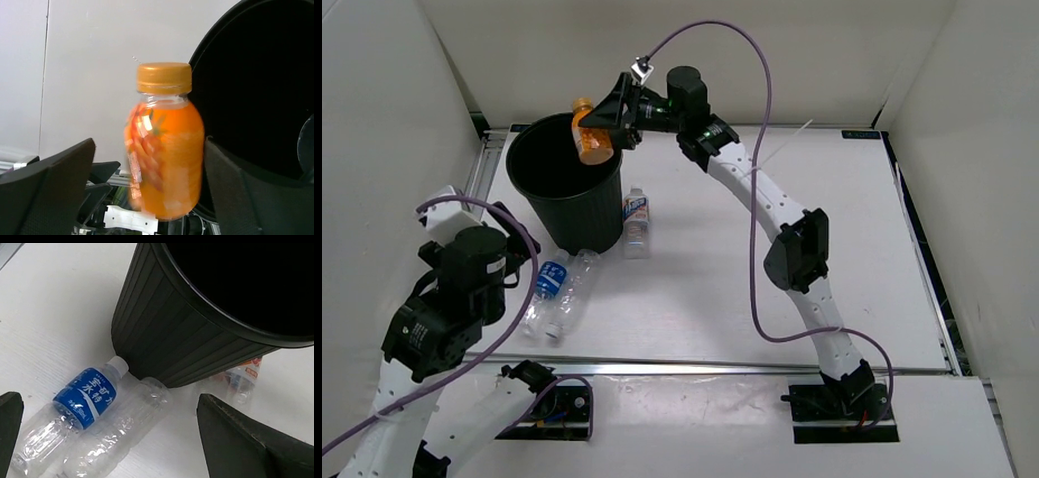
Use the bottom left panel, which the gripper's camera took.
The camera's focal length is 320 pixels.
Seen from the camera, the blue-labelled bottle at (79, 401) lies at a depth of 40.0 cm.
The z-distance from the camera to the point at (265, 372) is 60.0 cm.
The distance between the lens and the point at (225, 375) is 52.0 cm.
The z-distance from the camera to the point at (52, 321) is 48.9 cm.
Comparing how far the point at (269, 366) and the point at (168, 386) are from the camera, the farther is the point at (269, 366).
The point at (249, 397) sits 56.4 cm from the camera.
